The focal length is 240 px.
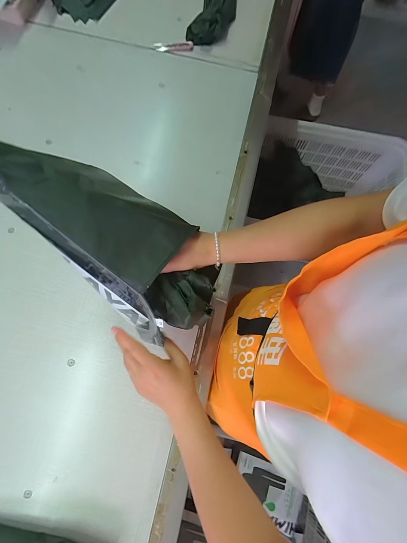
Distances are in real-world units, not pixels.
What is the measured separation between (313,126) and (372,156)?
1.223 ft

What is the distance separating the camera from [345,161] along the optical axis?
1.471m

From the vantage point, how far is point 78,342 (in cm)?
45.9

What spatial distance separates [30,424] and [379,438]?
55.5 cm

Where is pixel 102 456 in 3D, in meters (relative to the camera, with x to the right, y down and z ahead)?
(-0.195, 0.359, 0.392)

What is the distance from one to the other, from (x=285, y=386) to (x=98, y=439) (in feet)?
1.307

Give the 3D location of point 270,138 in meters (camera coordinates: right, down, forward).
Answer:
(0.314, -0.611, 1.323)

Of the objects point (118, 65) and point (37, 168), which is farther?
point (118, 65)

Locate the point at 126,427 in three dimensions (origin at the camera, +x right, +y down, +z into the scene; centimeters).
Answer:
(-15.4, 31.2, 41.8)

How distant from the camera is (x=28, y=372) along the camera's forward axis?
1.420 ft

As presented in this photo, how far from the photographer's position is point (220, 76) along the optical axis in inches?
29.87

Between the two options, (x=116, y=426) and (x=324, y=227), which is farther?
(x=116, y=426)

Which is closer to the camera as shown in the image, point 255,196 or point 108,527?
point 108,527

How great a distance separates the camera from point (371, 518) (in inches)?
5.07

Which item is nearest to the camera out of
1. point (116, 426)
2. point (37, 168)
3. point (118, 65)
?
point (37, 168)

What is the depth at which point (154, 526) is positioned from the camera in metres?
0.354

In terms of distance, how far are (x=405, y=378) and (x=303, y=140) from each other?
4.779 ft

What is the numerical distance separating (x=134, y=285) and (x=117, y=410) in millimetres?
304

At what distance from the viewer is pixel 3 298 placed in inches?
18.70

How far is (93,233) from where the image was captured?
0.276m

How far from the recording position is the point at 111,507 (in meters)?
0.359

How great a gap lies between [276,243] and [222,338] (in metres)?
0.204

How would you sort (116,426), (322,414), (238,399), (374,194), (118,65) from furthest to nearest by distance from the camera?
(118,65) → (116,426) → (238,399) → (374,194) → (322,414)
